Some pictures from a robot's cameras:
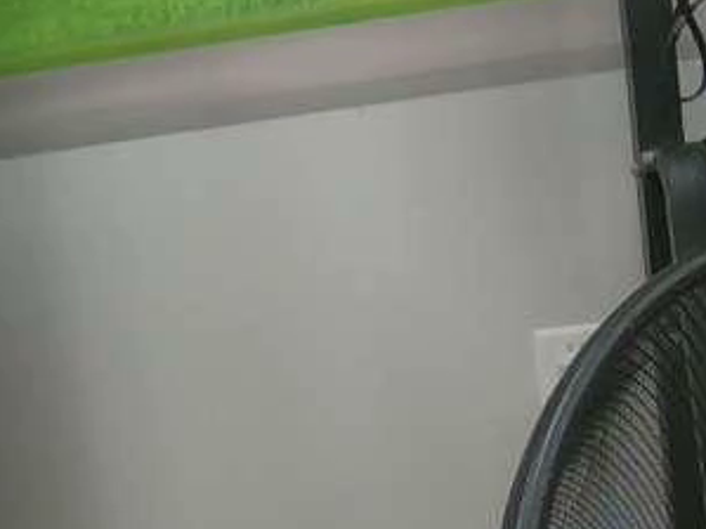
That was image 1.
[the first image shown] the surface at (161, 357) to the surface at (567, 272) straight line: 45.5 centimetres
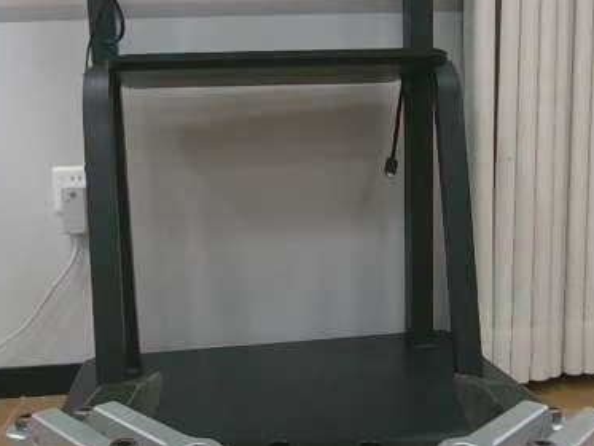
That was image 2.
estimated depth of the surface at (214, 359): 110.3 centimetres
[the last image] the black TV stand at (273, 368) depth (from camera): 105.0 centimetres
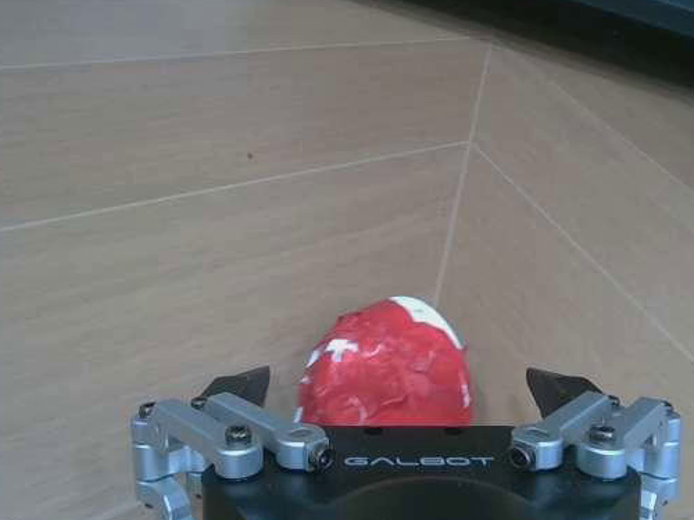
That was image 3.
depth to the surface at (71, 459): 19.4 centimetres
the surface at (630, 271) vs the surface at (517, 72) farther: the surface at (517, 72)
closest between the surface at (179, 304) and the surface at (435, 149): the surface at (179, 304)
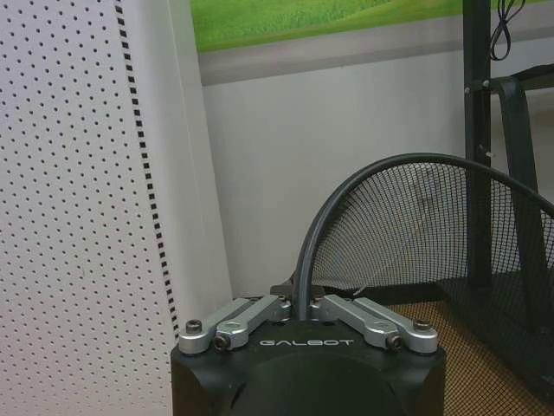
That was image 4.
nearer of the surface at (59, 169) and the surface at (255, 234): the surface at (59, 169)
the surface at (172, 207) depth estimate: 48.5 centimetres
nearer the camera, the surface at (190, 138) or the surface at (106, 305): the surface at (106, 305)
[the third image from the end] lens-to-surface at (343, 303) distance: 122.7 centimetres
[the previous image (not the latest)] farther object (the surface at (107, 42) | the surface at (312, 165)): the surface at (107, 42)
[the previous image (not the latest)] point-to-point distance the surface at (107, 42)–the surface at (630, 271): 37.0 centimetres
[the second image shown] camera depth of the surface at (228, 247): 118.6 centimetres
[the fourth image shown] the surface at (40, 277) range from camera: 49.3 centimetres
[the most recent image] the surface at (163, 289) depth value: 48.6 centimetres
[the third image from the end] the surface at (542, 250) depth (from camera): 109.7 centimetres
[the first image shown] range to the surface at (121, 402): 106.4 centimetres
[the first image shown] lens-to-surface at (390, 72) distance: 100.7 centimetres
